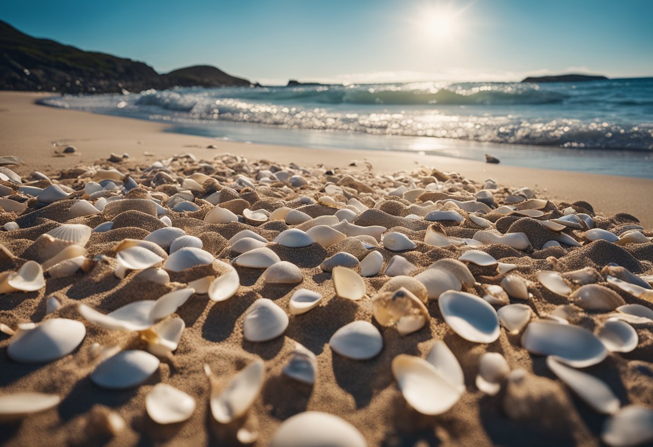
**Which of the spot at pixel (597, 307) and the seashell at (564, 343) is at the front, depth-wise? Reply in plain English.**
Of the spot at pixel (597, 307) and the seashell at (564, 343), nearest the camera position is the seashell at (564, 343).

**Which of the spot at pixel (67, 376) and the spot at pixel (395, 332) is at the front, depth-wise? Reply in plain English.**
Of the spot at pixel (67, 376) and the spot at pixel (395, 332), nearest the camera position is the spot at pixel (67, 376).

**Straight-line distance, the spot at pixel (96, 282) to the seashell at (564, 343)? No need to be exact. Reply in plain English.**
Measured point to point, the spot at pixel (96, 282) and the seashell at (564, 343) are 365 mm apart.

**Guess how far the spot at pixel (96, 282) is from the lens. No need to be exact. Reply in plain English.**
The spot at pixel (96, 282) sits 393 mm from the camera.

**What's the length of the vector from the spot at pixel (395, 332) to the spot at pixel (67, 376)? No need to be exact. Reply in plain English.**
The direct distance between the spot at pixel (395, 332) and the spot at pixel (67, 376) works out to 219 mm.

